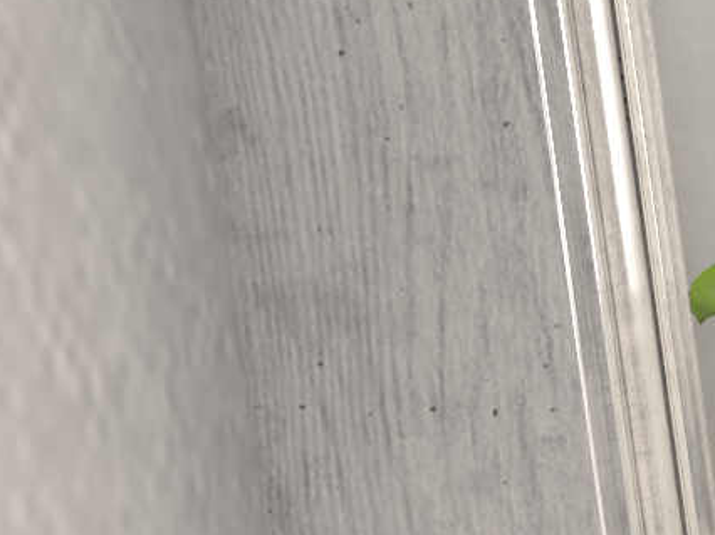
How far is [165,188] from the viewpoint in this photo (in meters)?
0.21

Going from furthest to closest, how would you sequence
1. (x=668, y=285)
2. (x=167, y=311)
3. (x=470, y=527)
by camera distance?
(x=668, y=285)
(x=470, y=527)
(x=167, y=311)

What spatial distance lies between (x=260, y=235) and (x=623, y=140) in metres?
2.26

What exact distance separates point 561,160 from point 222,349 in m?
1.09

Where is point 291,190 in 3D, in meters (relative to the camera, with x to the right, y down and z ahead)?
(-0.01, -0.01, 0.23)

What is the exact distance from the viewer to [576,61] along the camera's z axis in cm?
237

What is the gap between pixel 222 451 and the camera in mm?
219

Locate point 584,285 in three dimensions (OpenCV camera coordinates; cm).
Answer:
(20, 2, 129)

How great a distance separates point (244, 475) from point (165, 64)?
2.4 inches

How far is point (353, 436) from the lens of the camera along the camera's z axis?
0.76 ft

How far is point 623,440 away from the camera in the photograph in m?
2.35

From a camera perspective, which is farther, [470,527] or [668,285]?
[668,285]

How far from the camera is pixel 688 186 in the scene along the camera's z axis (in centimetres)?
313

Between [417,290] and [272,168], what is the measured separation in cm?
3

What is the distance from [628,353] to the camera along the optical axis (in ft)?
7.79

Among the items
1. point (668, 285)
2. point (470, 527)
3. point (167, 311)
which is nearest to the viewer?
point (167, 311)

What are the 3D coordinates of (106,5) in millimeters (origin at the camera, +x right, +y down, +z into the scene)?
(-32, -34, 200)

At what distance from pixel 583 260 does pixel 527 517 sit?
109 cm

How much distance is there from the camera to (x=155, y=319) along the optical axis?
20 centimetres

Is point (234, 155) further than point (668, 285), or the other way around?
point (668, 285)

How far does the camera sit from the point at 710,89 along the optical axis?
312cm

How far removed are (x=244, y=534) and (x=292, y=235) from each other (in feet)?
0.15

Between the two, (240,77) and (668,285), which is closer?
(240,77)
